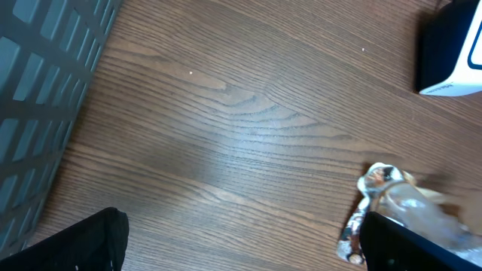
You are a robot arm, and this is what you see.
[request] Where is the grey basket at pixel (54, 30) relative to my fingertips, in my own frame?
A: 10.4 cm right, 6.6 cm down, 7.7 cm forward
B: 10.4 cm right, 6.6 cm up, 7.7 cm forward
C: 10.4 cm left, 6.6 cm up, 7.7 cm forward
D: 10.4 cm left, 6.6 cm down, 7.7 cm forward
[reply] C
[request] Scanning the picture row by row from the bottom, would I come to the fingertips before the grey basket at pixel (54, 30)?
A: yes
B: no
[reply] A
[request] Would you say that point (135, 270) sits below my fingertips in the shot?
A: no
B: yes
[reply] B
